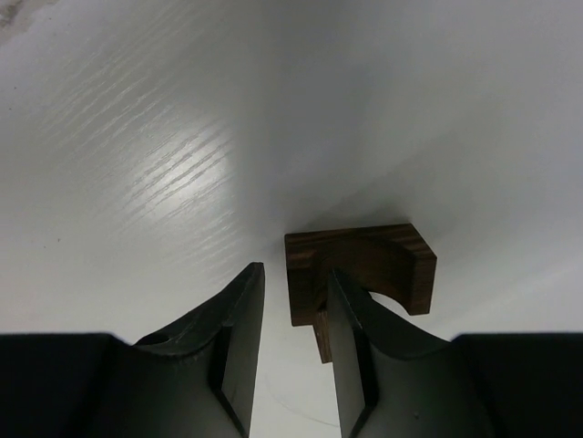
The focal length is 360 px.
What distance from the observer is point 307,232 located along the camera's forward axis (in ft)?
0.524

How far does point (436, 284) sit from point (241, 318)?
0.119m

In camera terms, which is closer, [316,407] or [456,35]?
[456,35]

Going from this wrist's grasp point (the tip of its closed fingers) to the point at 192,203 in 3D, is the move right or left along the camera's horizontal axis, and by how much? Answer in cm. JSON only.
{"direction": "left", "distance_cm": 4.1}

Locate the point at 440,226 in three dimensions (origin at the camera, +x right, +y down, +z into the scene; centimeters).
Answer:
(6.5, 0.1, 16.4)

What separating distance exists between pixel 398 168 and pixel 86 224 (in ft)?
0.440

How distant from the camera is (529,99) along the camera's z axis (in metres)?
0.140

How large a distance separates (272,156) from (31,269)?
0.397 ft

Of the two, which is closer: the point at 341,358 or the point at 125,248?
the point at 341,358

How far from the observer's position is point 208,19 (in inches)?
4.74

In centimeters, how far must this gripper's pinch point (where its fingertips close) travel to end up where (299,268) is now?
1.3

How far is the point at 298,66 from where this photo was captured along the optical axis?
12.9 cm

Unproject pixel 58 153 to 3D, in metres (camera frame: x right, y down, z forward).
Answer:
(-0.093, -0.027, 0.137)

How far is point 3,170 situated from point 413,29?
0.537 ft

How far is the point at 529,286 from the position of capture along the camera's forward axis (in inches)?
7.23

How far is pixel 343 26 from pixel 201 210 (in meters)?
0.089

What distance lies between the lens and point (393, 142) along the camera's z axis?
144 millimetres

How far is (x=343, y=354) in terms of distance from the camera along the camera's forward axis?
9.1 cm

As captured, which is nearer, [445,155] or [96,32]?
[96,32]

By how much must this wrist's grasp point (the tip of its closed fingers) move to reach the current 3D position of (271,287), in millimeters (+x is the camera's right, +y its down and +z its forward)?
(-10, 9, 24)

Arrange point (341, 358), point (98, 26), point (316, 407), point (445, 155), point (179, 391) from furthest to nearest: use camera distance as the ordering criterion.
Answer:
1. point (316, 407)
2. point (445, 155)
3. point (98, 26)
4. point (341, 358)
5. point (179, 391)

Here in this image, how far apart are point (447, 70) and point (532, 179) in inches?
2.54

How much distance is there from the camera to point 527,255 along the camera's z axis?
0.573ft

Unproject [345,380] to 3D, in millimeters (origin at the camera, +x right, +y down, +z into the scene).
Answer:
(12, 39, 88)

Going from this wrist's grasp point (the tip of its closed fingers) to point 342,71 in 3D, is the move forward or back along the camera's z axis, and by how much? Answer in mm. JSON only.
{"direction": "back", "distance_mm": 18}

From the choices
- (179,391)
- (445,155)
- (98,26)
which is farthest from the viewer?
(445,155)

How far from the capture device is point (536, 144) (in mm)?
149
